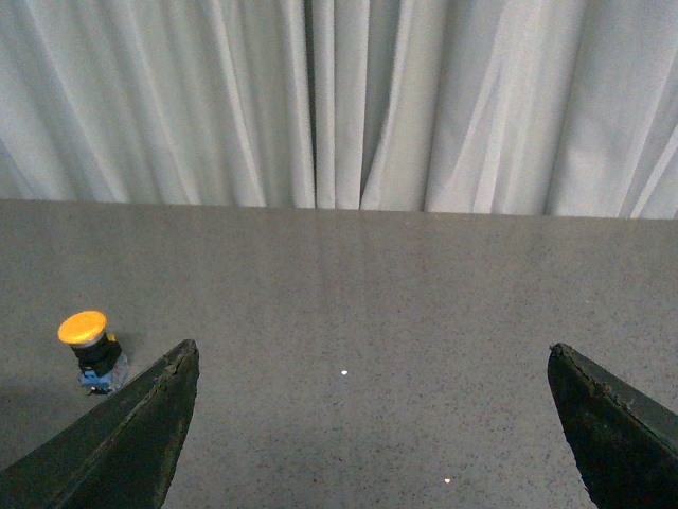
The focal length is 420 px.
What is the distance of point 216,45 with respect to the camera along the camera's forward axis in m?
0.574

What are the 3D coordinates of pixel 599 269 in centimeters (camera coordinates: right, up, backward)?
(32.4, -1.3, -52.2)

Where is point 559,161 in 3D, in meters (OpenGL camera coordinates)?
(0.316, 0.140, -0.601)

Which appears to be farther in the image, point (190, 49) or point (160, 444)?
point (190, 49)

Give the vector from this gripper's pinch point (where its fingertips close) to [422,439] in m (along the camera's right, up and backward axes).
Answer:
(0.057, -0.119, -0.230)

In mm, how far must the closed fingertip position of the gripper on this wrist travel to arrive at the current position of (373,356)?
317

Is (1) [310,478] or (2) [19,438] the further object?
(2) [19,438]

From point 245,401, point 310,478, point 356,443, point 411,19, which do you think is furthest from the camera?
point 411,19

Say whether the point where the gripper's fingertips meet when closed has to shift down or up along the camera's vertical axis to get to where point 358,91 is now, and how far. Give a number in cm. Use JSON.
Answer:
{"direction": "up", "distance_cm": 24.7}

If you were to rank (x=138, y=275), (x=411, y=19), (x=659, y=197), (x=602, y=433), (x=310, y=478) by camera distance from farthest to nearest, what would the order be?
1. (x=659, y=197)
2. (x=138, y=275)
3. (x=411, y=19)
4. (x=310, y=478)
5. (x=602, y=433)

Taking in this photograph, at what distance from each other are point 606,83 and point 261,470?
0.579 metres

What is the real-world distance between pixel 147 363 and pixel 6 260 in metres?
0.345

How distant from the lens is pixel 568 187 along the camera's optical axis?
608 millimetres

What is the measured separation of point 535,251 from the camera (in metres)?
0.564

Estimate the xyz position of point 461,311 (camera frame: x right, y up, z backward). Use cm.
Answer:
(13.4, -5.7, -46.3)

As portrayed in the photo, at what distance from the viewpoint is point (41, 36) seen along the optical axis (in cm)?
59.9

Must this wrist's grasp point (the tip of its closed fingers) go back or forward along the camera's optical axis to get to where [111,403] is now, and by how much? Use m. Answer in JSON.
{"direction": "back", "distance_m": 0.026}

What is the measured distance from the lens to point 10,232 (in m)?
0.661

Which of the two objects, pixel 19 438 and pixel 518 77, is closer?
pixel 19 438

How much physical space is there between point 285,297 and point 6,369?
0.932 feet

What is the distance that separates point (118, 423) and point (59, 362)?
42.9 cm

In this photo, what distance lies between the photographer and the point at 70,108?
0.654m

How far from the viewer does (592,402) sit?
0.082 metres

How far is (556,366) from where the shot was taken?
3.74 inches

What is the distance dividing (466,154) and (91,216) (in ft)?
1.998

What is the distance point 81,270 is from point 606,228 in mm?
738

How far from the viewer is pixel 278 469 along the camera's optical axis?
0.312 m
